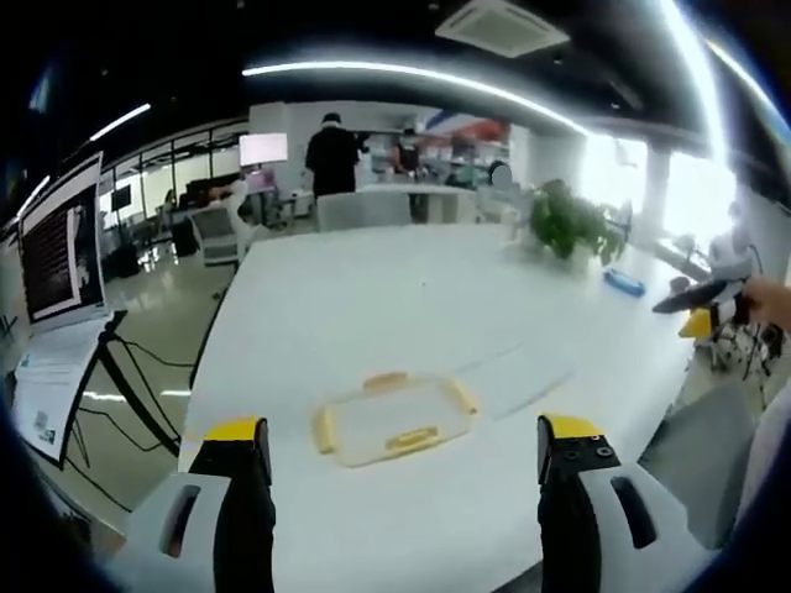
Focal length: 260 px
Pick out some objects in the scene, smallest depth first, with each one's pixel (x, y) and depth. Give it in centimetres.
clear plastic container: [394, 415]; 31.3 cm
green potted plant: [560, 220]; 73.4 cm
gray office chair: [349, 210]; 111.3 cm
gray office chair: [216, 237]; 172.8 cm
monitor: [255, 148]; 215.0 cm

